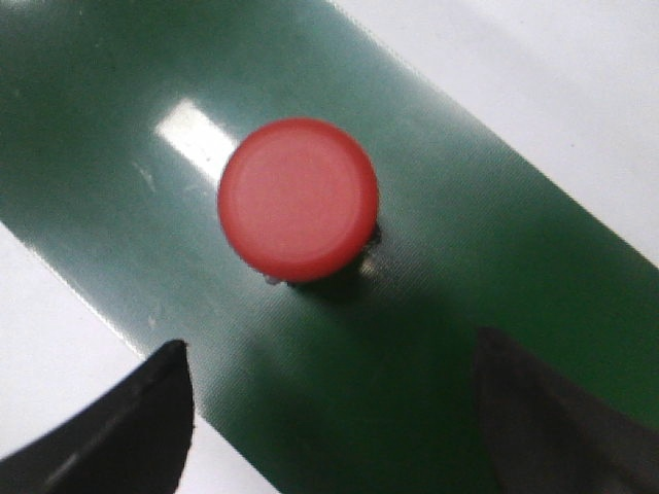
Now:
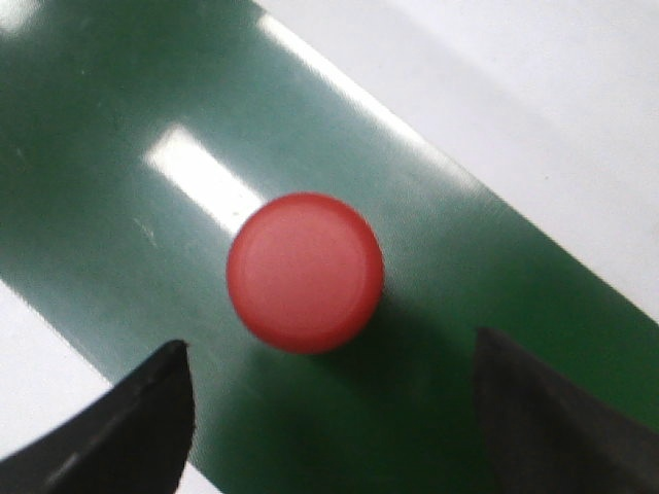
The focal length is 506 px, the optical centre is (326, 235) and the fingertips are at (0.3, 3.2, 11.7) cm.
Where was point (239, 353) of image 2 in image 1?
[236, 296]
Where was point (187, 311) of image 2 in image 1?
[185, 254]
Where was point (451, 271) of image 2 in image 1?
[453, 218]
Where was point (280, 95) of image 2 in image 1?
[283, 36]
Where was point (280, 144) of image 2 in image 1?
[281, 87]
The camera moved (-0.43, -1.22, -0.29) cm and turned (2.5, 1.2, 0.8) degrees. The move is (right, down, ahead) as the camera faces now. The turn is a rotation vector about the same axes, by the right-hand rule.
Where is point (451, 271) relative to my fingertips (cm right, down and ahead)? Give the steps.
Same point in image 1: (453, 218)
Lens distortion: small
Corrected for the turn = (453, 218) rotated by (-2.5, -1.2, -0.8) degrees = (442, 238)
Disparity in y = 238 - 271 = -33 px
Pixels from centre = 238 - 235 = 3 px
Depth = (focal length * move down - pixels from centre * move ahead) / disparity = (506 * (-1.22) - 3 * (-0.29)) / (-33) = (-617.32 - (-0.87)) / (-33) = -616.45 / (-33) = 18.7 cm
Right of the camera = (x - centre x) * depth / focal length = (451 - 326) * 18.7 / 506 = 4.6 cm
Down from the camera = (y - centre y) * depth / focal length = (271 - 235) * 18.7 / 506 = 1.3 cm
From the fingertips = (right, down, depth) - fingertips = (4.6, 1.3, 18.7) - (0.3, 3.2, 11.7) = (4.3, -1.9, 7.0) cm
Would closing now pinch that exact spot? no
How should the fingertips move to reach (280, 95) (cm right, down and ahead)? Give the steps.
Same point in image 1: (283, 36)
Lens distortion: small
Corrected for the turn = (283, 36) rotated by (-2.5, -1.2, -0.8) degrees = (270, 61)
Disparity in y = 61 - 95 = -34 px
Pixels from centre = 61 - 235 = -174 px
Depth = (focal length * move down - pixels from centre * move ahead) / disparity = (506 * (-1.22) - (-174) * (-0.29)) / (-34) = (-617.32 - 50.46) / (-34) = -667.78 / (-34) = 19.6 cm
Right of the camera = (x - centre x) * depth / focal length = (280 - 326) * 19.6 / 506 = -1.8 cm
Down from the camera = (y - centre y) * depth / focal length = (95 - 235) * 19.6 / 506 = -5.4 cm
From the fingertips = (right, down, depth) - fingertips = (-1.8, -5.4, 19.6) - (0.3, 3.2, 11.7) = (-2.1, -8.6, 7.9) cm
Would closing now pinch that exact spot? no
